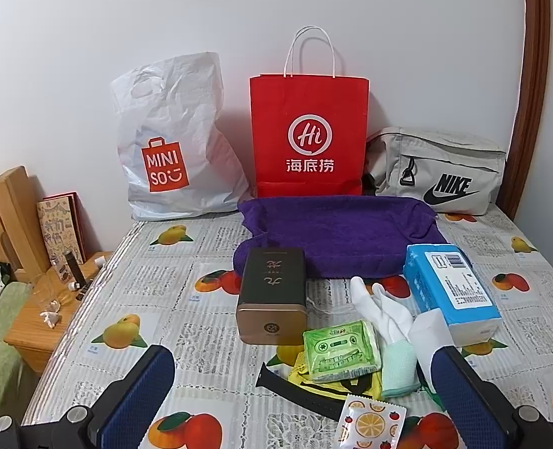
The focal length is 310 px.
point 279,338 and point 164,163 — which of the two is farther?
point 164,163

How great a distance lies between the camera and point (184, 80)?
47.2 centimetres

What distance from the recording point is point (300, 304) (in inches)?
13.01

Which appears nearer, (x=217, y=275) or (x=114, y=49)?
(x=217, y=275)

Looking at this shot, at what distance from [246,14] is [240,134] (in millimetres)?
292

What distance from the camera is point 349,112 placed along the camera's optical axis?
1.833 feet

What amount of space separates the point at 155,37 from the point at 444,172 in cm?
72.1

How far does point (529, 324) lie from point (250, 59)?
74.2cm

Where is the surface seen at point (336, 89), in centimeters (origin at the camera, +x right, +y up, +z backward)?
(10.8, 26.0, -54.0)

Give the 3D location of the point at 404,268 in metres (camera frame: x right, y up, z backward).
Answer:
(0.198, -0.065, -0.444)

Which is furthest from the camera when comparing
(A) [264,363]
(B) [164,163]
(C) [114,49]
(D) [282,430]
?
(C) [114,49]

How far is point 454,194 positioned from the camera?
1.961 ft

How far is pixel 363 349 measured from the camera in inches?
10.81

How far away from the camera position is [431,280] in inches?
14.16

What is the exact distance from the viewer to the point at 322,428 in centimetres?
25.6

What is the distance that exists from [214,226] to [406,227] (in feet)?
1.22

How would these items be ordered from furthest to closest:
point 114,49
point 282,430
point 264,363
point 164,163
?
point 114,49 → point 164,163 → point 264,363 → point 282,430

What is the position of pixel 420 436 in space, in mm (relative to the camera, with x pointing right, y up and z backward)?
(143, -213, -232)

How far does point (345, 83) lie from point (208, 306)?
459 mm

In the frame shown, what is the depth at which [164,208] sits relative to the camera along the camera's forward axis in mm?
599

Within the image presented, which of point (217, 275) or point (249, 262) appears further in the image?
point (217, 275)

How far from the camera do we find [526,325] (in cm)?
33.4

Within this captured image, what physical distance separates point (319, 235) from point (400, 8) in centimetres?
56.8
